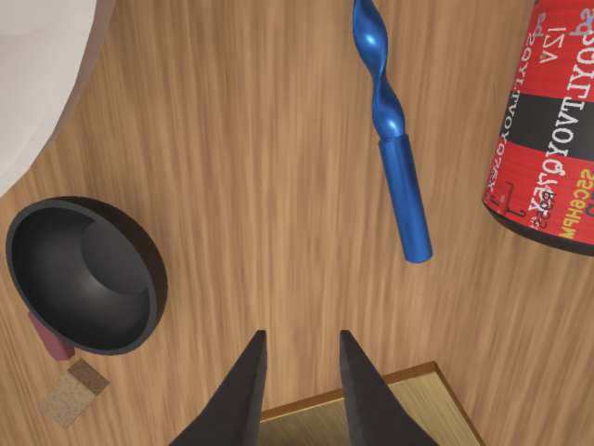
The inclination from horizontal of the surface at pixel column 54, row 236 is 49 deg.
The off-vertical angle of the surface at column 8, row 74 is 47 deg.
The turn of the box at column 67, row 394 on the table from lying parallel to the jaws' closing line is 48 deg.
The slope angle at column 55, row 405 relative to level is 0 deg.
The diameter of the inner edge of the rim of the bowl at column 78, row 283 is 79 millimeters.
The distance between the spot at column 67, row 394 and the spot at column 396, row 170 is 254 millimeters.
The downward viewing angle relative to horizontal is 64 deg.
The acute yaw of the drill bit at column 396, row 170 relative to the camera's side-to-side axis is 73 deg.
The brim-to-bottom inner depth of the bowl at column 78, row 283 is 28 millimeters.
